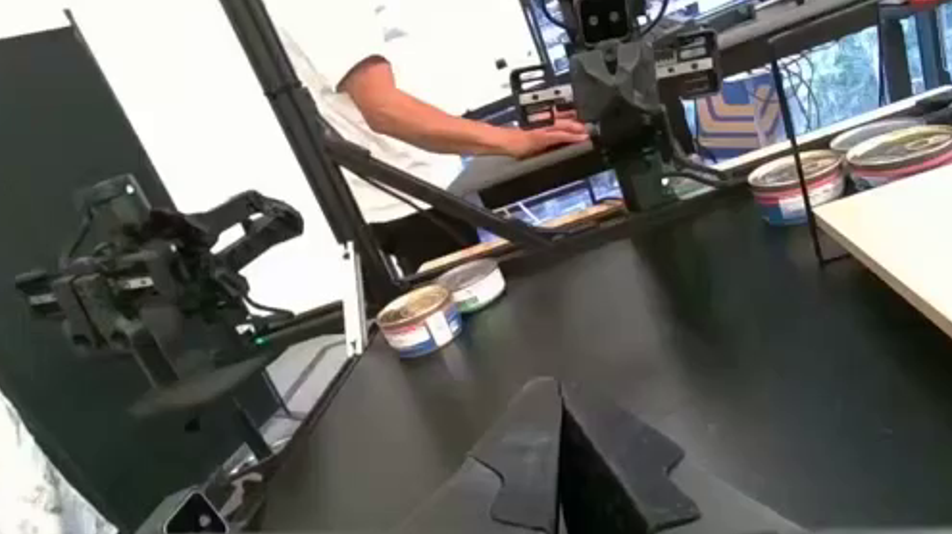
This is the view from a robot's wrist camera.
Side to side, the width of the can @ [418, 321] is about 7.7 centimeters.
